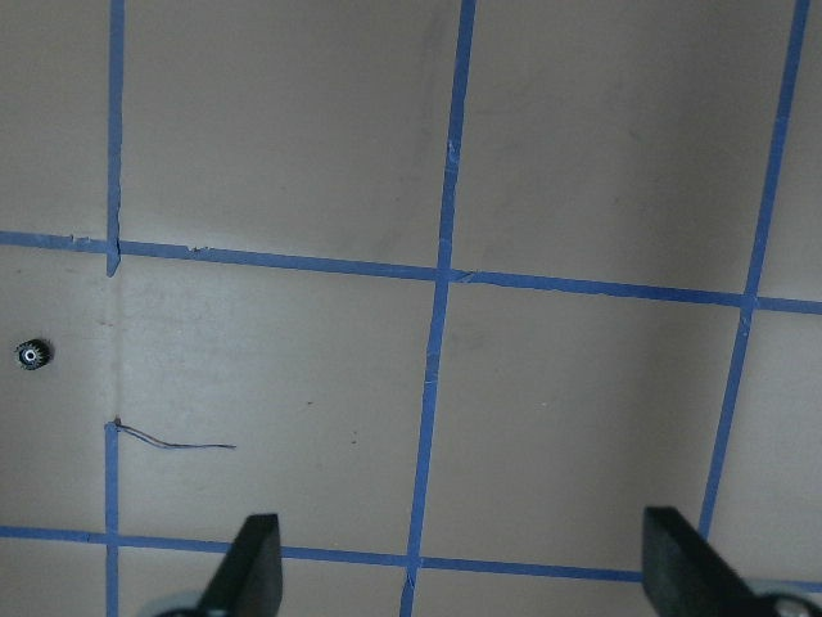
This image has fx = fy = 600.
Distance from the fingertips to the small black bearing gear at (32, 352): 413 mm.
